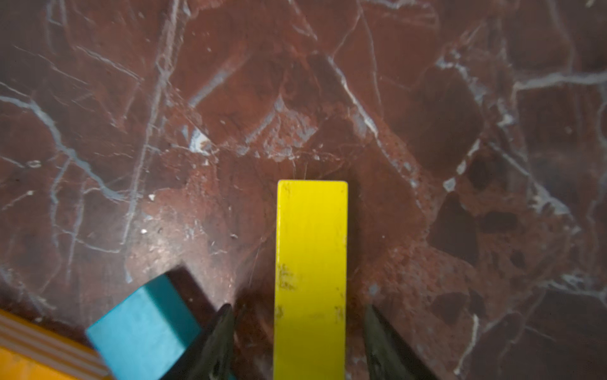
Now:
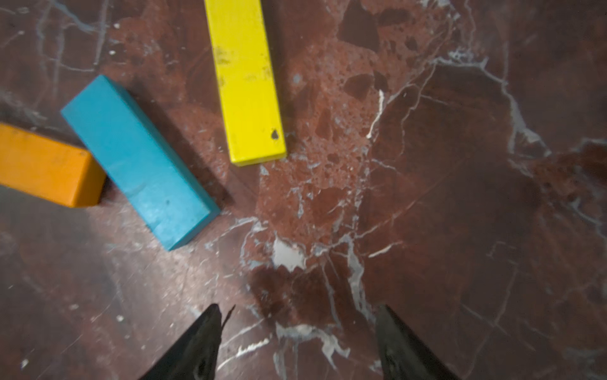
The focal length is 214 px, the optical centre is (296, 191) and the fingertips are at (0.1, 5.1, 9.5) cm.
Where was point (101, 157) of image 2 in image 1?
out of view
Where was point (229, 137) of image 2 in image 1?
out of view
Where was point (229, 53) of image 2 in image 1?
[297, 276]
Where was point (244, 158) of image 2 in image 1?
out of view
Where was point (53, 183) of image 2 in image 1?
out of view
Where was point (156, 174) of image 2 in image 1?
out of view
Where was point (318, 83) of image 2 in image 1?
[399, 298]
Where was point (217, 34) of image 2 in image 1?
[285, 248]
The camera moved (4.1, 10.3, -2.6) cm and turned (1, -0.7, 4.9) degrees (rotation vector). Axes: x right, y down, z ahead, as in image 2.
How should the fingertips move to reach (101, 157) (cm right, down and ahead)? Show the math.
Match in image 1: out of view, so can't triangulate
Estimated depth ≈ 11.1 cm
Right of the camera = (x − centre x) × depth / focal length = (101 − 296) × 11.1 / 214 = -10.1 cm
Down from the camera = (y − centre y) × depth / focal length = (157 − 191) × 11.1 / 214 = -1.8 cm
Offset = (right, down, depth) − fingertips = (-10.1, -1.8, 11.1) − (0.1, 5.1, 9.5) = (-10.2, -6.9, 1.6) cm
Between the fingers? no
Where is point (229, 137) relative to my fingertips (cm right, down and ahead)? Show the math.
Match in image 1: out of view, so can't triangulate
Estimated depth ≈ 11.1 cm
Right of the camera ≈ -3.5 cm
Down from the camera ≈ -2.6 cm
Offset = (right, down, depth) − fingertips = (-3.5, -2.6, 11.1) − (0.1, 5.1, 9.5) = (-3.6, -7.7, 1.6) cm
Between the fingers? no
